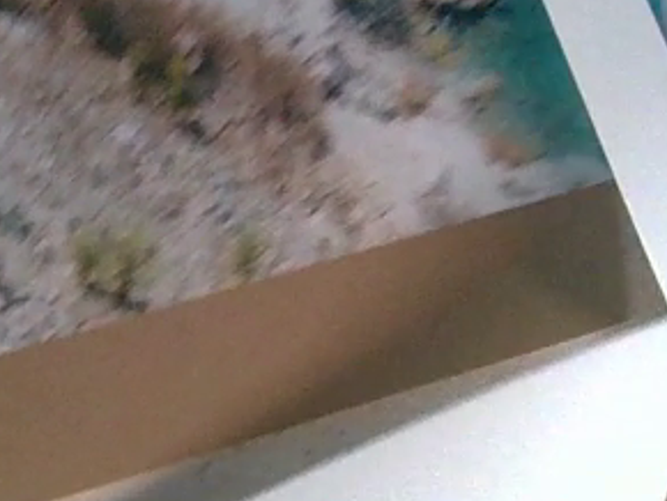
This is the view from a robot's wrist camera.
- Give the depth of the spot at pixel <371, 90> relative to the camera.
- 0.228 metres.
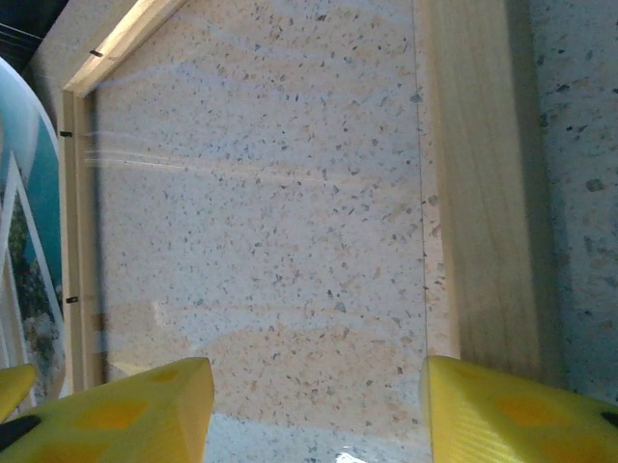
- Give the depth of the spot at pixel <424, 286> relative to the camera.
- 0.126 metres.
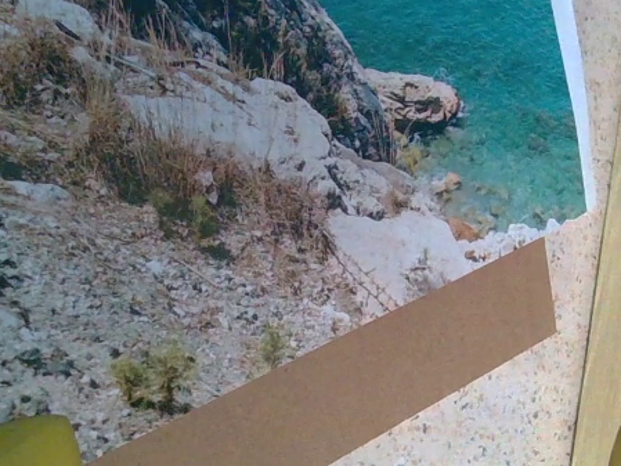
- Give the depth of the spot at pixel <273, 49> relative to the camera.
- 0.155 metres.
